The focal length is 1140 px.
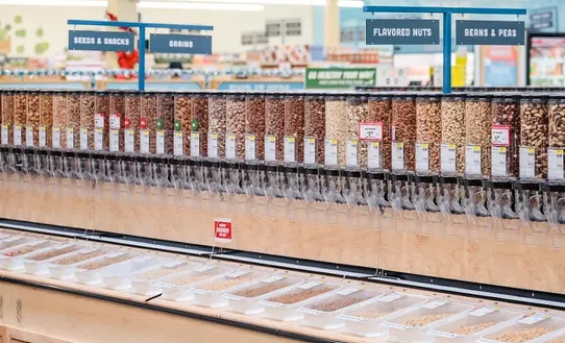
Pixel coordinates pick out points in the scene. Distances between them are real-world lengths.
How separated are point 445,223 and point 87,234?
8.76ft

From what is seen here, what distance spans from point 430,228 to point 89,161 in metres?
2.30

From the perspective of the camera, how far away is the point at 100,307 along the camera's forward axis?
5658 millimetres

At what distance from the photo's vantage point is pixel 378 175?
15.9 feet

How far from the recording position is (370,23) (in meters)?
5.44

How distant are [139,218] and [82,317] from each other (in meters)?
0.81

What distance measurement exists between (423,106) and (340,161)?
495 millimetres

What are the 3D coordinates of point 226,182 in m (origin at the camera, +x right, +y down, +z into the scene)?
(-0.27, 0.06, 5.57)

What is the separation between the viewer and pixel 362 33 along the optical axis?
23.7 metres

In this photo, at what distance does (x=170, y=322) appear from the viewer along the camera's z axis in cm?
528

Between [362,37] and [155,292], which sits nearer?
[155,292]

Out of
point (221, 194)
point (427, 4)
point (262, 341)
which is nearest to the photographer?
point (262, 341)

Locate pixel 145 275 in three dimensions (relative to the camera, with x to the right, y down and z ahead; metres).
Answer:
(-0.69, 0.52, 5.72)

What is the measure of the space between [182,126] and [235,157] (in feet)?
1.39

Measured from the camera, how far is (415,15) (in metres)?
23.3

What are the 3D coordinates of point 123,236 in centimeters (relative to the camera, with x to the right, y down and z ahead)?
(-91, 37, 655)

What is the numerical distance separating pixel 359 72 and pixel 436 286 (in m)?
8.02

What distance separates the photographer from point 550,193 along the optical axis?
426 centimetres

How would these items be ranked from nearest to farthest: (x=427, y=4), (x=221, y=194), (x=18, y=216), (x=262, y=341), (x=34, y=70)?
(x=262, y=341) → (x=221, y=194) → (x=18, y=216) → (x=34, y=70) → (x=427, y=4)

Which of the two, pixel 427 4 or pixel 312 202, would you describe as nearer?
pixel 312 202

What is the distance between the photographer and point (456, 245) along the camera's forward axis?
190 inches

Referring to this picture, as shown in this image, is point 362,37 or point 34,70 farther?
point 362,37

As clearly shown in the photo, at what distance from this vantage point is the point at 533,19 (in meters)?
21.5
